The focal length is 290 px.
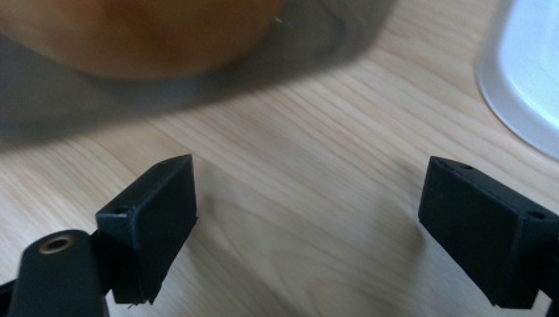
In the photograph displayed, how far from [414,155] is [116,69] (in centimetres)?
12.3

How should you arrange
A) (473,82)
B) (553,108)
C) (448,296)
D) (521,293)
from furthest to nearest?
(473,82)
(553,108)
(448,296)
(521,293)

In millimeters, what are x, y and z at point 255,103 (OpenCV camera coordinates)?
(-11, -24, 128)

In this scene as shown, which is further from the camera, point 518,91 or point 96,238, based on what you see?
point 518,91

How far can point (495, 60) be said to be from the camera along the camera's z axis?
0.424 ft

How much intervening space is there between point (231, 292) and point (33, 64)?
14.3cm

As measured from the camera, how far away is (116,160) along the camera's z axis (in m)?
0.114

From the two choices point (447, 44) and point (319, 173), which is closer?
point (319, 173)

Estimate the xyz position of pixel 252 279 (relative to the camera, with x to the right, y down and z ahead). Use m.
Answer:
(-0.009, 0.040, 0.094)

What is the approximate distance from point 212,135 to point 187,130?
0.036ft

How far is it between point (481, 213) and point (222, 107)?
0.330 feet

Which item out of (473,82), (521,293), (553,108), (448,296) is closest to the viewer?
(521,293)

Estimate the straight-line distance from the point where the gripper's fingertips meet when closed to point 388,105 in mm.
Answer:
53

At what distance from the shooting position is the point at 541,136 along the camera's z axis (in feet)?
0.379

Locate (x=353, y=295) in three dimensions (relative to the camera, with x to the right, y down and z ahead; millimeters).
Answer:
(24, 44, 92)

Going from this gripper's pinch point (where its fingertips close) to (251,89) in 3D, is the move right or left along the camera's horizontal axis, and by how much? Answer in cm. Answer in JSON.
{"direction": "left", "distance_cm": 2.2}

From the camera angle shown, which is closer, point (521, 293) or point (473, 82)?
point (521, 293)

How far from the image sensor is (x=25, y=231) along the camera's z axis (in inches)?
3.94

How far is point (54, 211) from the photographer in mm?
103

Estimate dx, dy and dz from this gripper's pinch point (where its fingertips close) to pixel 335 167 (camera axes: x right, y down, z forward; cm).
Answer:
(1.4, -0.3, 0.2)

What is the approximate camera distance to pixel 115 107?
12.6 cm

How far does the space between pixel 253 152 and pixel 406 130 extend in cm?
6.6

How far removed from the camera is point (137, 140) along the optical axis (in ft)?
0.387

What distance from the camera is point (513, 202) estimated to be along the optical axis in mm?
62

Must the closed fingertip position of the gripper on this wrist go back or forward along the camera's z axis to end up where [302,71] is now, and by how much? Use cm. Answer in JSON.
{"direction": "forward", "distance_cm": 2.5}

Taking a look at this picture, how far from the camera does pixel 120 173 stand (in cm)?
11.1

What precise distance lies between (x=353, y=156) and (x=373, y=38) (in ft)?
0.237
